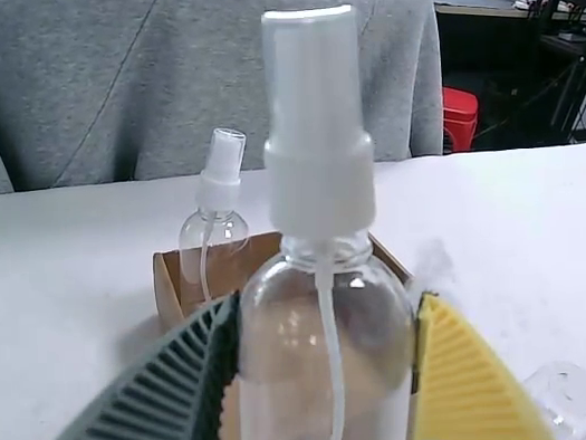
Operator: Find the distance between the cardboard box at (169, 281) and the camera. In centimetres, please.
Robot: 36.1 cm
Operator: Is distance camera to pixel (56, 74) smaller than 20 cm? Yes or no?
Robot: no
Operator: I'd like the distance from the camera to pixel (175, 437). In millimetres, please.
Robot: 84 mm
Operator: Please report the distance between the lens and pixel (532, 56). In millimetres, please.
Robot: 2069 mm
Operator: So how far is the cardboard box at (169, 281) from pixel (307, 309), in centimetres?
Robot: 26.9 cm
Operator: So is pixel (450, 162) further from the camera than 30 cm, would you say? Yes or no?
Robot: yes
